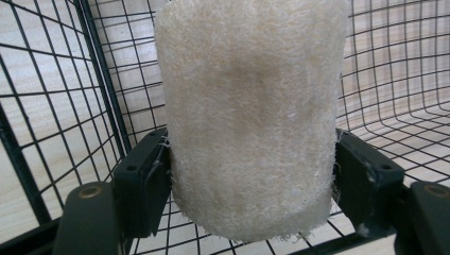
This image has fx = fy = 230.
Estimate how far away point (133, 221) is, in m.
0.070
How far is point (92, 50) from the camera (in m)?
0.126
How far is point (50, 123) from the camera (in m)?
0.131
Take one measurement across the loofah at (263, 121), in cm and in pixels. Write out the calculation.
Real size ≈ 5.3 cm
Edges: (168, 121), (334, 121)
Size in the image = 334 - 168 = 166 px
